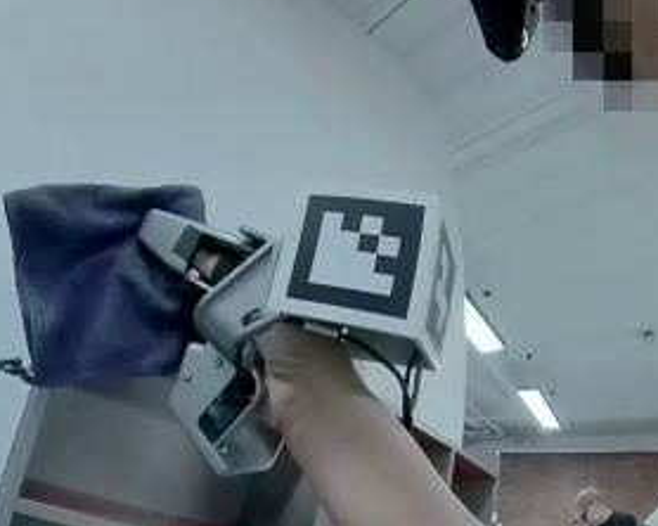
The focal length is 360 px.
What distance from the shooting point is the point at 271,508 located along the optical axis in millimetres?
366

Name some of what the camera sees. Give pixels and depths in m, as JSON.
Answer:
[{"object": "cloth", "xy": [102, 280], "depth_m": 0.204}]

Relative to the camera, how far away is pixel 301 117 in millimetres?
857

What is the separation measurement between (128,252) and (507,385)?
4.416 m

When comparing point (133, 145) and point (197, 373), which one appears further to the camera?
point (133, 145)

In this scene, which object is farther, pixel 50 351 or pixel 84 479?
pixel 84 479

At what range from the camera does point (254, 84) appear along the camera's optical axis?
786 millimetres

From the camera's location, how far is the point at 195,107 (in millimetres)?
625

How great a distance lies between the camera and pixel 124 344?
0.648 ft

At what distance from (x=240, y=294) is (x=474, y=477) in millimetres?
788

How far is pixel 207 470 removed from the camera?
377mm

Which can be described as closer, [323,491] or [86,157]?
[323,491]

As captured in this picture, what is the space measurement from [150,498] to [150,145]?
50.6 cm

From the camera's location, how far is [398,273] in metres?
0.158

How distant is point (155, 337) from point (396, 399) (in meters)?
0.608

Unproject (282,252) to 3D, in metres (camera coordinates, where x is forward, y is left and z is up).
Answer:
(0.166, 0.020, 0.005)

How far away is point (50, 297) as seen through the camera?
0.171 meters

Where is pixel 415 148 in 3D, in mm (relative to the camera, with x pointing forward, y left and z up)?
(1317, -292, 381)
